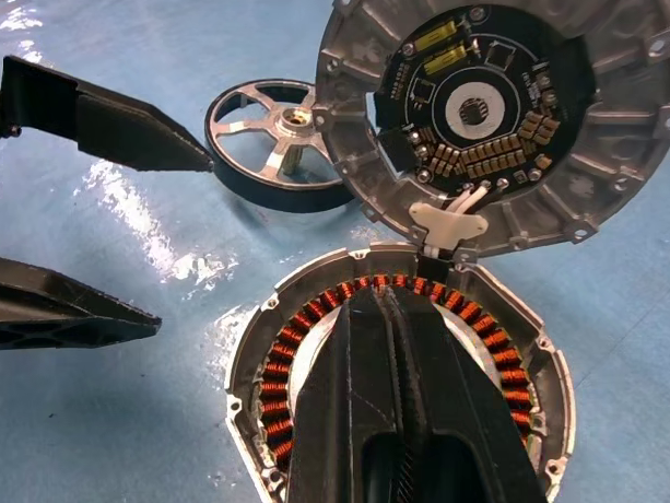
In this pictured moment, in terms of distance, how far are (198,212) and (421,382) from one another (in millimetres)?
188

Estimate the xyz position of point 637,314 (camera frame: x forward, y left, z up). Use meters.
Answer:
(0.168, -0.118, -0.025)

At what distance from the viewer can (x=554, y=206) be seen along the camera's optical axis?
4.87 inches

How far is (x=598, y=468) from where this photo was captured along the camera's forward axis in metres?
0.14

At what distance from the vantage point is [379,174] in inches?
5.60

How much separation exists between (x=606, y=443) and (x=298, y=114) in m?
0.19

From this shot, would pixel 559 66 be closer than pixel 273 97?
Yes

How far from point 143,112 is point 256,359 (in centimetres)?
10.0

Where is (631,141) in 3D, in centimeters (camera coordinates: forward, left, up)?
(10.8, -7.4, 2.7)

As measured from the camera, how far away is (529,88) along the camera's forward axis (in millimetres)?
114

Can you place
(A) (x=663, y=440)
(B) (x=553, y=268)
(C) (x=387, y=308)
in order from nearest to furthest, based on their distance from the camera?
1. (C) (x=387, y=308)
2. (A) (x=663, y=440)
3. (B) (x=553, y=268)

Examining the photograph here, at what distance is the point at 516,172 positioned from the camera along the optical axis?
5.02 inches

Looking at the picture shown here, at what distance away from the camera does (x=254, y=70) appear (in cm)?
33.9

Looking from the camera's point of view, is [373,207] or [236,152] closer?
[373,207]

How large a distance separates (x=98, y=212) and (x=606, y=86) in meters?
0.23

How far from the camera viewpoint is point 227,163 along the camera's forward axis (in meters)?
0.20

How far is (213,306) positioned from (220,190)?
78mm

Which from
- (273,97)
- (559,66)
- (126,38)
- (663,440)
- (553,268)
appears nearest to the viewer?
(559,66)

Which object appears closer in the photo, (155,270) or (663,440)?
(663,440)

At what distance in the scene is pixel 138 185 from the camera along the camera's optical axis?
0.806 ft

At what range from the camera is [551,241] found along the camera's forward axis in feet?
0.43

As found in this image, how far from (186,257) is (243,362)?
9.1 cm

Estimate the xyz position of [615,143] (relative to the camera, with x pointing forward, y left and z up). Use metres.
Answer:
(0.110, -0.071, 0.027)
